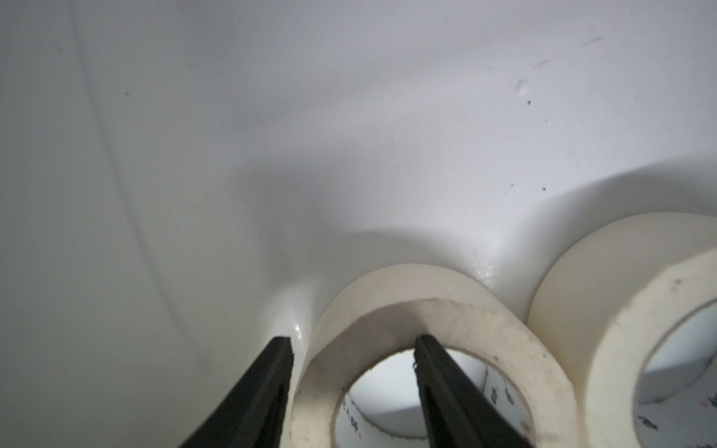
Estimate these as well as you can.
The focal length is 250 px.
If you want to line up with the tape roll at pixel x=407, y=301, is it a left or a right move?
From what I can see, right.
